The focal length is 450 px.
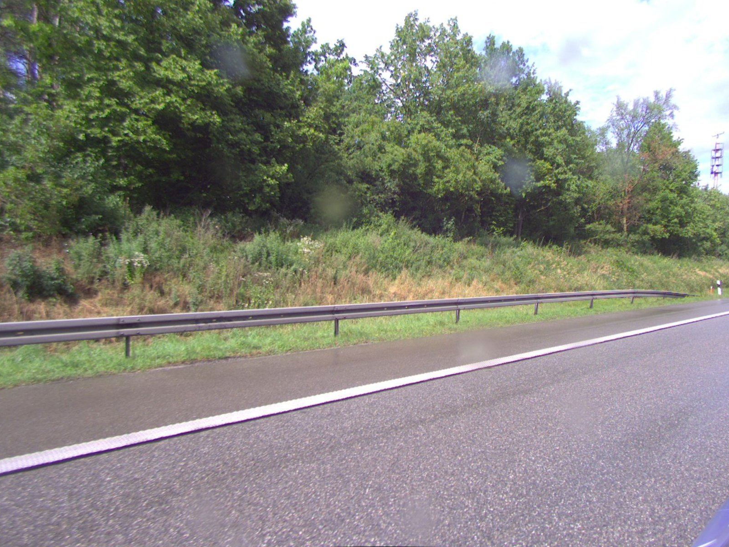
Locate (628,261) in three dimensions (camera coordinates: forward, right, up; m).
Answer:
(27.97, 16.76, 0.72)

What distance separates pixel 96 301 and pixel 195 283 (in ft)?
7.14

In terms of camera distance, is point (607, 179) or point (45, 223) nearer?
point (45, 223)

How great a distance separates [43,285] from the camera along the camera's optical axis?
31.2ft

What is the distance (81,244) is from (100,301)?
4.88 feet

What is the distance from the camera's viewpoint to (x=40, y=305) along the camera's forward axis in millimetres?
9283

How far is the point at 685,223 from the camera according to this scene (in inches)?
1731

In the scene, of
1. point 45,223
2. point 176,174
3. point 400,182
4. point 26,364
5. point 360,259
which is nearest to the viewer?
point 26,364

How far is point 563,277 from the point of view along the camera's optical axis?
21441mm

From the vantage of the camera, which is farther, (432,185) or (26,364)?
(432,185)

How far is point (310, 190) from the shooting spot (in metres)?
18.2

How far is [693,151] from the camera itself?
42510 mm

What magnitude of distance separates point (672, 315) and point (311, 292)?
12.0m

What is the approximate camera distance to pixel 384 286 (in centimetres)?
1540

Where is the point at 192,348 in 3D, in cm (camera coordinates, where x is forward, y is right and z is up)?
(815, -302, -128)

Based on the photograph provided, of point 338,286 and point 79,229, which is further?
point 338,286

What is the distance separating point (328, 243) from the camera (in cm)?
1568

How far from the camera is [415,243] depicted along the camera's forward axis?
1846 cm

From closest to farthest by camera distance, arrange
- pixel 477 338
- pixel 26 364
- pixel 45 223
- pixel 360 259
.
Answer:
1. pixel 26 364
2. pixel 477 338
3. pixel 45 223
4. pixel 360 259

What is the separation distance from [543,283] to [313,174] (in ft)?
37.3

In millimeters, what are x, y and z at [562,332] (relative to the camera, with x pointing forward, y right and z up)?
(10806, 4813, -1380)

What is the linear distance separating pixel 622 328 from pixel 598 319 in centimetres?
253

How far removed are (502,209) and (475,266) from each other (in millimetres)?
7778
